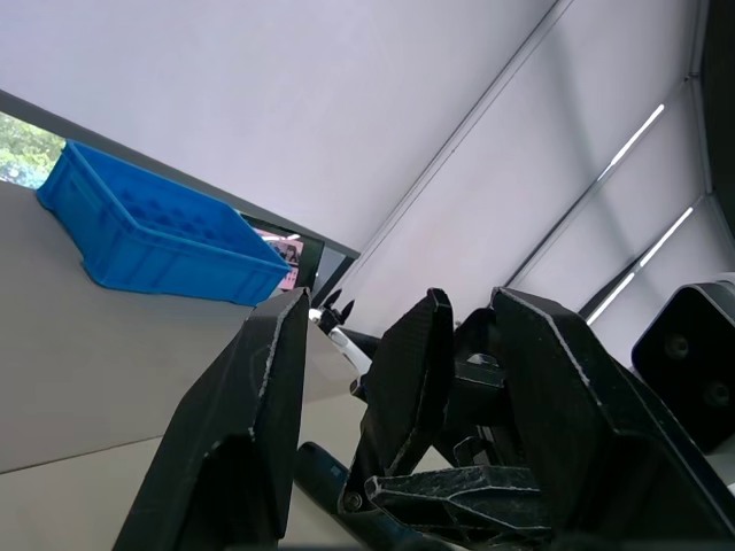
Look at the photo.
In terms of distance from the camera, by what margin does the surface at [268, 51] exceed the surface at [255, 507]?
73 centimetres
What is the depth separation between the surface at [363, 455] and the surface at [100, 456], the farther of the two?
19 centimetres
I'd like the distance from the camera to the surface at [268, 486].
6 centimetres
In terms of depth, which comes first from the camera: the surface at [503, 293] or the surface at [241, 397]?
The surface at [241, 397]
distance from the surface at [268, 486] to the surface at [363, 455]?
6 centimetres
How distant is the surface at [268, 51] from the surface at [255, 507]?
86 centimetres
